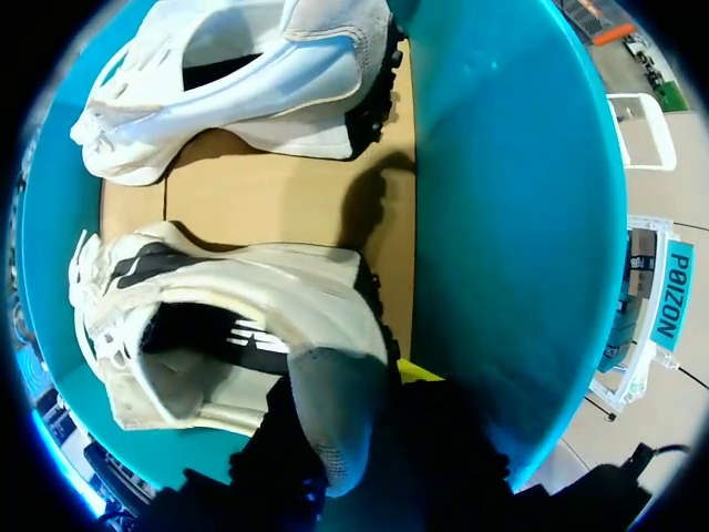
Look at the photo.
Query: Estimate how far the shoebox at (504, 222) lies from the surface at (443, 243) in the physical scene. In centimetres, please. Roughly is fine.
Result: 5 cm.
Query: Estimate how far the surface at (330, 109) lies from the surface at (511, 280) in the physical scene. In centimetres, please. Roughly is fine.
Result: 10 cm.
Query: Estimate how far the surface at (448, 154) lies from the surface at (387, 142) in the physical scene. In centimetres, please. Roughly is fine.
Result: 6 cm.
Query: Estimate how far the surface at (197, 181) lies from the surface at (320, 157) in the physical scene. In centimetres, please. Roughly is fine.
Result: 10 cm.
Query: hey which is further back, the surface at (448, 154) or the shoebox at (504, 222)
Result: The surface at (448, 154).
